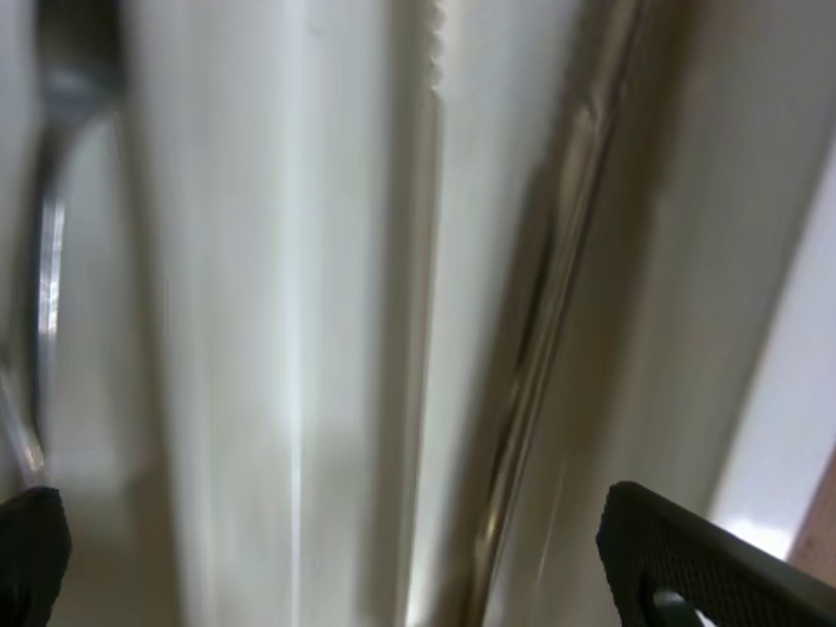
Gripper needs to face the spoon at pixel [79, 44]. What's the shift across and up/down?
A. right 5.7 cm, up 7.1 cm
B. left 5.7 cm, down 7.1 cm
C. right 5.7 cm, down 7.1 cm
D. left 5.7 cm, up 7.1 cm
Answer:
D
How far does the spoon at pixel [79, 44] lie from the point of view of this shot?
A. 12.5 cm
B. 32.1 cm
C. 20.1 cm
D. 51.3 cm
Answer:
A
